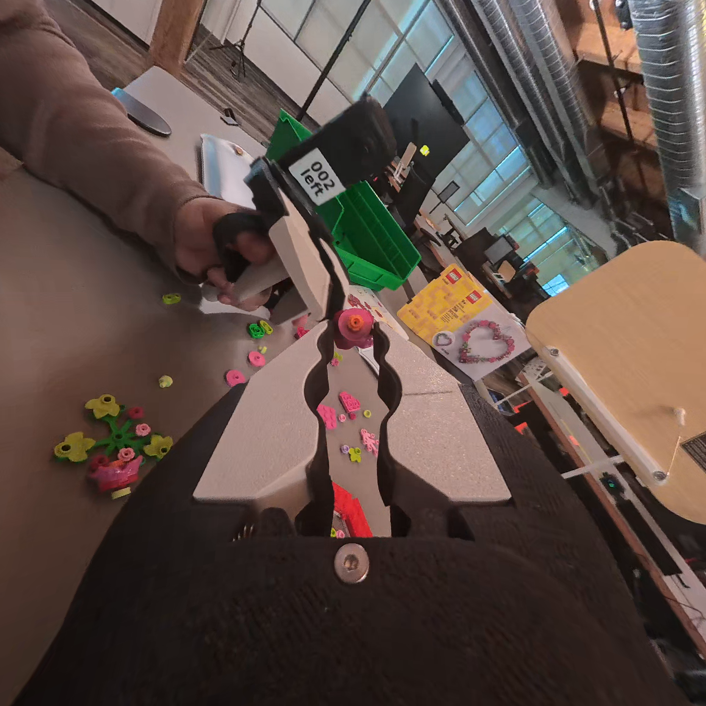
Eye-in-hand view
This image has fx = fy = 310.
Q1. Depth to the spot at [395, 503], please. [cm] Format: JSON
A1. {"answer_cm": 7.6}

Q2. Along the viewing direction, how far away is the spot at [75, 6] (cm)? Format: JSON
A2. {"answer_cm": 229.3}

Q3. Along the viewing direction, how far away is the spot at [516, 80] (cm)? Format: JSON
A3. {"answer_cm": 480.8}

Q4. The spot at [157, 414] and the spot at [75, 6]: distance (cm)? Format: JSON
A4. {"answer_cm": 390.4}

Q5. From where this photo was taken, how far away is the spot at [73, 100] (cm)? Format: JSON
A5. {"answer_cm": 23.2}

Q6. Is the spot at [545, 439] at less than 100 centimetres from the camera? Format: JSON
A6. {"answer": false}

